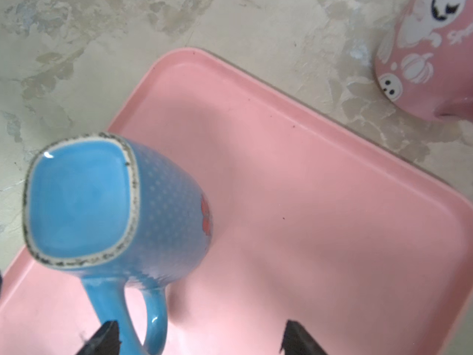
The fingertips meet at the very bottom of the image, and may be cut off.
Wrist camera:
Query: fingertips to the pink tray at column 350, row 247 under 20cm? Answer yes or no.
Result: Yes
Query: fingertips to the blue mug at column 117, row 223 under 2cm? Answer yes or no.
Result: No
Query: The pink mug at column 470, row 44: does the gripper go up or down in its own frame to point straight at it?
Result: Up
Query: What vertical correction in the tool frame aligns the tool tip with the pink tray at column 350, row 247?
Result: Down 2.0cm
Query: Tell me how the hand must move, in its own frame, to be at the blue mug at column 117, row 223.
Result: Left 3.0cm; up 3.7cm; forward 1.7cm
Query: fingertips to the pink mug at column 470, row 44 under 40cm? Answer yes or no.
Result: Yes
